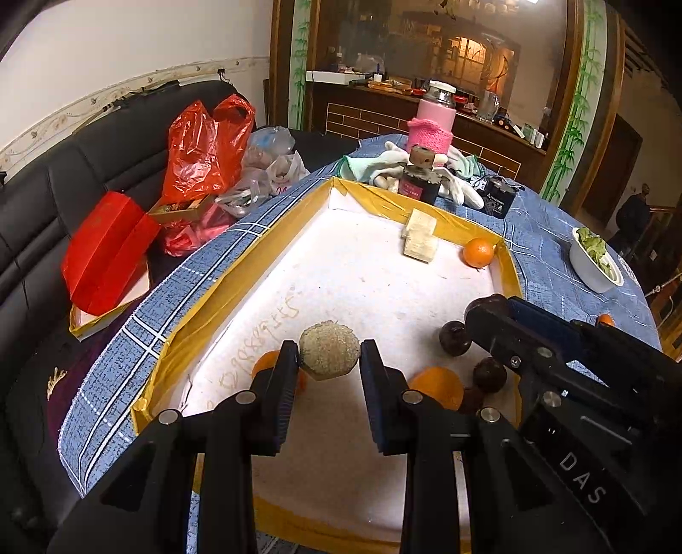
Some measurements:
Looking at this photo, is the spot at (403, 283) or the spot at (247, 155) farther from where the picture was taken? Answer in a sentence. For the spot at (403, 283) versus the spot at (247, 155), the deeper object is the spot at (247, 155).
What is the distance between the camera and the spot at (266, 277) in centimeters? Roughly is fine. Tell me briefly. The spot at (266, 277) is at a depth of 22 centimeters.
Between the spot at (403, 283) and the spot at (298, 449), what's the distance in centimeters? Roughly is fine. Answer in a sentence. As the crow flies, the spot at (403, 283) to the spot at (298, 449) is 17 centimeters.
